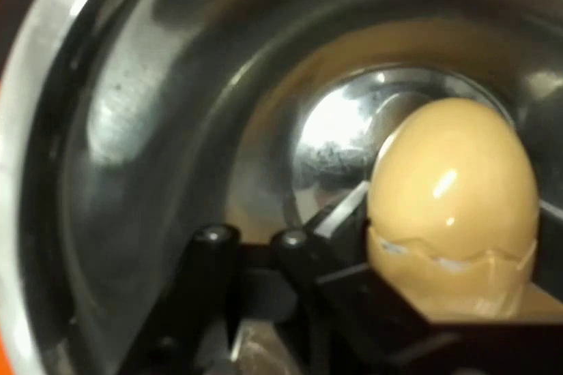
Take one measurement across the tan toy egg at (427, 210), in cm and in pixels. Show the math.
True size ≈ 4.8 cm
Opposite edges: (366, 210), (539, 210)
Size in pixels = 539 − 366 = 173 px
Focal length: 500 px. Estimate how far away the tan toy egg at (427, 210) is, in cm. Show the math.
Distance = focal length × true size ÷ size in pixels = 500 × 4.8 ÷ 173 = 13.9 cm
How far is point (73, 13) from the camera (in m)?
0.113
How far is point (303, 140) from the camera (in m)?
0.180
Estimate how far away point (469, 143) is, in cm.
13.5
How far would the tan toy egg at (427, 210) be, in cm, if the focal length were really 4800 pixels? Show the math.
Distance = focal length × true size ÷ size in pixels = 4800 × 4.8 ÷ 173 = 133.2 cm
